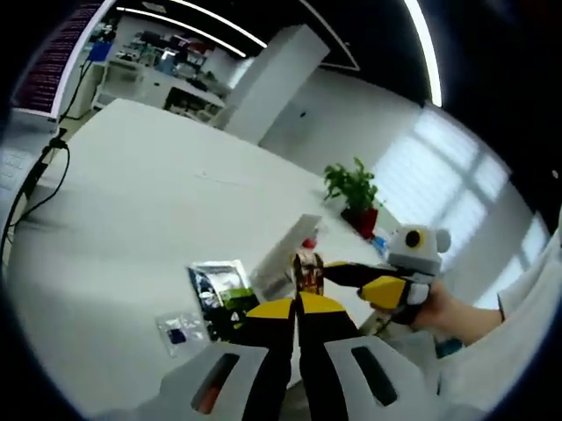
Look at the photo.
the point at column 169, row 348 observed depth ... 16 centimeters.
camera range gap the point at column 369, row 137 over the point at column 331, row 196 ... 134 centimeters.
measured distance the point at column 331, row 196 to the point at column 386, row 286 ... 101 centimeters.
